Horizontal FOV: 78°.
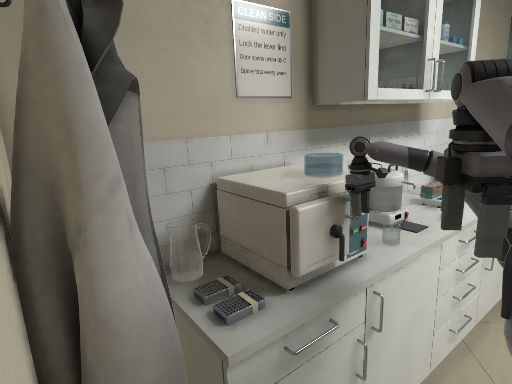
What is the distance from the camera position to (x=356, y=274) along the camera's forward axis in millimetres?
1145

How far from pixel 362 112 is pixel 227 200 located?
42.50 inches

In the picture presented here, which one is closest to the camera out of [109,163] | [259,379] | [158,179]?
[109,163]

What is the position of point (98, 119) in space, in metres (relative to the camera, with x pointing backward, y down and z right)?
(-0.319, -0.073, -0.159)

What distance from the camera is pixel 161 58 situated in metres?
1.115

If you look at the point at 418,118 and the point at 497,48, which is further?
the point at 497,48

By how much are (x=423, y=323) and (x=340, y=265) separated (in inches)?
25.65

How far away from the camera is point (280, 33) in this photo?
4.598 ft

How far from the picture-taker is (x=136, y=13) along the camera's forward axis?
104.4 cm

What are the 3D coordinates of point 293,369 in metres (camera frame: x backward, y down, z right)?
(-0.963, 0.540, 0.114)

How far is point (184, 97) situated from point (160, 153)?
0.230 meters

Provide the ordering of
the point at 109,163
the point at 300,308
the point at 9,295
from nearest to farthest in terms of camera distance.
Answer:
the point at 9,295, the point at 109,163, the point at 300,308

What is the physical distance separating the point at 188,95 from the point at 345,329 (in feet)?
3.349

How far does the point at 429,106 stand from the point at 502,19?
148.1 cm

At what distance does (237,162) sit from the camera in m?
1.371

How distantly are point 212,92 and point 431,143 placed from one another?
191.3 centimetres

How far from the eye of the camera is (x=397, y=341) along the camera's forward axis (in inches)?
53.84

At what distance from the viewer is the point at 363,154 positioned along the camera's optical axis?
97.1cm

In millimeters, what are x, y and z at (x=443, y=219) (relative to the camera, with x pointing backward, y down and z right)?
(-511, 44, 303)

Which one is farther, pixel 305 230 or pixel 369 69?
pixel 369 69

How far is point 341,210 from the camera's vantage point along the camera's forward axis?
1.065 m

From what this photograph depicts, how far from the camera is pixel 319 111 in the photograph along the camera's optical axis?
64.38 inches

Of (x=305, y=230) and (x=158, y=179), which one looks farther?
(x=158, y=179)
